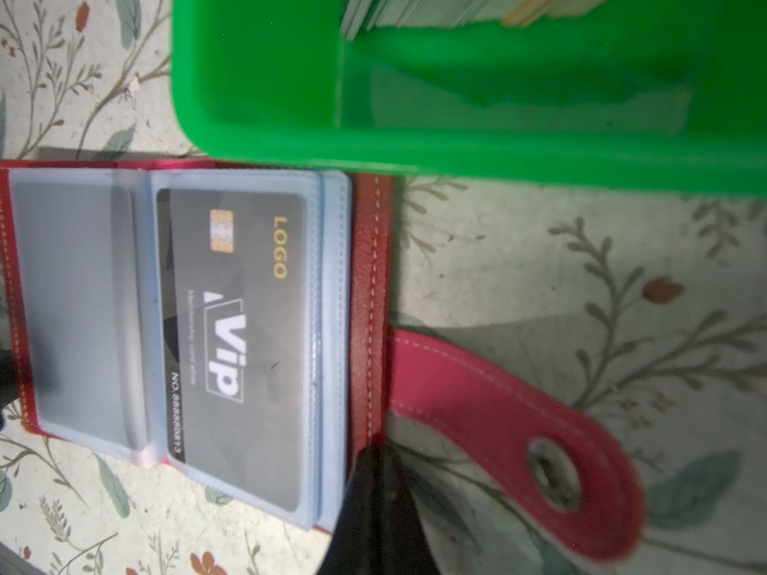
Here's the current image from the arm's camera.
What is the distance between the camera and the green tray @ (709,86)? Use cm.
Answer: 6.3
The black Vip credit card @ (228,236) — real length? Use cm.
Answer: 8.5
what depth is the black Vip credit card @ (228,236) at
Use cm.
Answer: 9.4
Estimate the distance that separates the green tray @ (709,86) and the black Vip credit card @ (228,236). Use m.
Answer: 0.111
